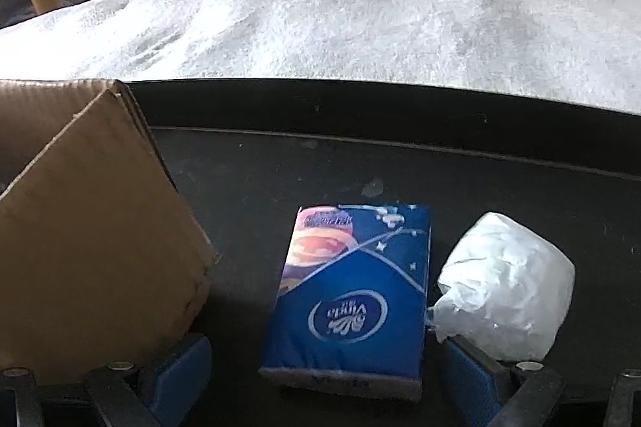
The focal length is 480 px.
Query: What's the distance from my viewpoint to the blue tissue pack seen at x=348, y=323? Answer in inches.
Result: 5.2 in
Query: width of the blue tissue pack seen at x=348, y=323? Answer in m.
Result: 0.044 m
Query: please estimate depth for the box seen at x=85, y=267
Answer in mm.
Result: 108 mm
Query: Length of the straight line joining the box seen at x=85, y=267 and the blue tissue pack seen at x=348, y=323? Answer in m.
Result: 0.072 m
